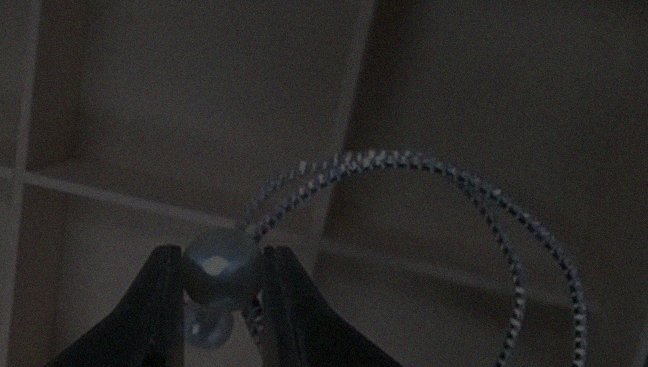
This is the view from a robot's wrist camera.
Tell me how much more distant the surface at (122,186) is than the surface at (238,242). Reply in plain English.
About 0.067 m.
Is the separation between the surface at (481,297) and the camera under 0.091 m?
no
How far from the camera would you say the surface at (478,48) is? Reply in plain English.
0.217 m, roughly.
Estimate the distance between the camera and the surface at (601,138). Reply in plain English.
Roughly 0.217 m from the viewpoint.
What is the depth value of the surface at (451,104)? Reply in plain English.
The surface at (451,104) sits about 0.220 m away.
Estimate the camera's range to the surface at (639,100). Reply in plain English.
That's 0.199 m.
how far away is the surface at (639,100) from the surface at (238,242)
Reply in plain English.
Around 0.113 m, point to point.
